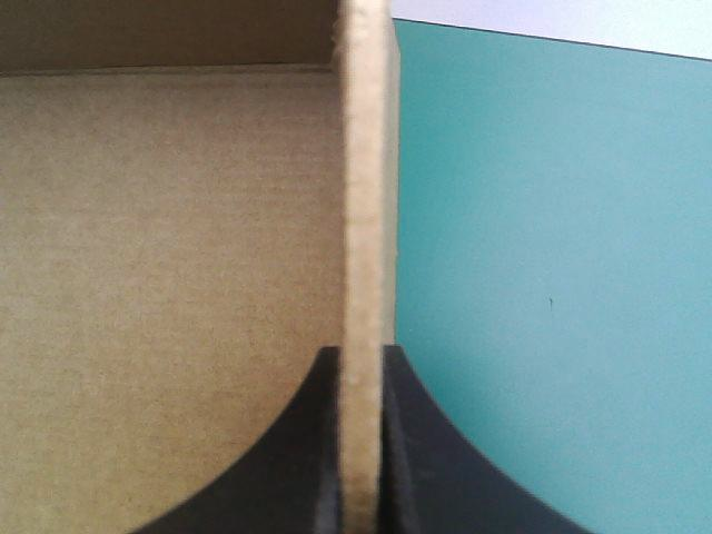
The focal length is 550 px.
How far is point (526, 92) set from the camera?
1.432 feet

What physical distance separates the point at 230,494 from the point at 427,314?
33.6cm

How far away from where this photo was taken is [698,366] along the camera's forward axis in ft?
1.124

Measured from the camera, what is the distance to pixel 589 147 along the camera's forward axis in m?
0.408

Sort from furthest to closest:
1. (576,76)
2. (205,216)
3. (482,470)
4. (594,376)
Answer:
(576,76) > (594,376) > (205,216) > (482,470)

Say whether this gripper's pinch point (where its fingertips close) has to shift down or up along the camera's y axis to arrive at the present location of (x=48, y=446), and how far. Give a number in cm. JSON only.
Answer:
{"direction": "down", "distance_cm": 3.3}

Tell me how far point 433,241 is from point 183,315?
0.270 meters

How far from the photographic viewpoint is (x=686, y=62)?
0.412 metres

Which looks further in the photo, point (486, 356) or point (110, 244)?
point (486, 356)

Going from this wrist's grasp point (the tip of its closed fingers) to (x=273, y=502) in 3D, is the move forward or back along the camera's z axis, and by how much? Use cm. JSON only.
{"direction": "back", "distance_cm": 5.8}

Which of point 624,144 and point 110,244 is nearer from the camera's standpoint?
point 110,244

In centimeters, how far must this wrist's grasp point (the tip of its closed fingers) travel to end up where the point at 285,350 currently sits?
5.2

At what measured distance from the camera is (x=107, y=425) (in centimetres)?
17.3

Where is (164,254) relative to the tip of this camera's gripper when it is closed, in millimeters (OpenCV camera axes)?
(-59, -28, 46)

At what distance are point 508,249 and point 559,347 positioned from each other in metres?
0.076

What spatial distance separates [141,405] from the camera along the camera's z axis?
17.1cm

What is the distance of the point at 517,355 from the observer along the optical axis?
370mm

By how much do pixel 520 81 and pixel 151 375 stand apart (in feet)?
1.223

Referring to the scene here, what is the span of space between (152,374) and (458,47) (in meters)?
0.389

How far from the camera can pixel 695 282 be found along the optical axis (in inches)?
14.17

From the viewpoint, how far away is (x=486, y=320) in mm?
383

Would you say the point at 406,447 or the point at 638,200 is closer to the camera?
the point at 406,447

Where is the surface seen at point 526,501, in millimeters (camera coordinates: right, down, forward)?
(21, 31, 67)

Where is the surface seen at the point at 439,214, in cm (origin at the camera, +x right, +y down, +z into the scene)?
(6.5, -2.1, 42.1)

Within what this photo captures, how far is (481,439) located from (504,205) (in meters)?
0.167

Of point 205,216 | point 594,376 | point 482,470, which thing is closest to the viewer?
point 482,470

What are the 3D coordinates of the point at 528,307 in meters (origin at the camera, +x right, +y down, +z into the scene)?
(0.120, 0.046, 0.380)
